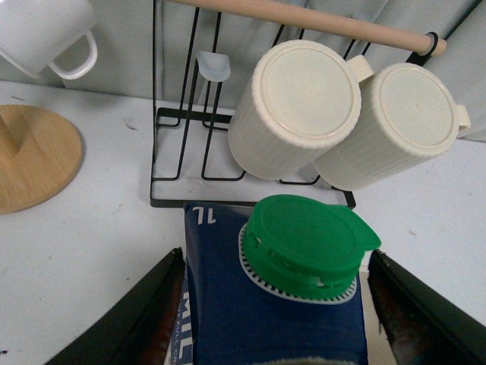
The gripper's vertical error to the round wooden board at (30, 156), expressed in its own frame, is 4.4 centimetres down.
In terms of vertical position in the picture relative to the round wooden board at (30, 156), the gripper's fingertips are further down.
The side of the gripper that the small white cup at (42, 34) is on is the left.
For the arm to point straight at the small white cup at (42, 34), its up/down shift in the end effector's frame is 5.7 centimetres up.
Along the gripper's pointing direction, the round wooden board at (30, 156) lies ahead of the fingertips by 17.5 centimetres.
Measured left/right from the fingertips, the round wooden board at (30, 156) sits 20.3 centimetres to the left.
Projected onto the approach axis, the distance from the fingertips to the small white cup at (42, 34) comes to 14.6 centimetres.
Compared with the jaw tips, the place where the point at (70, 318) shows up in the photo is lower.
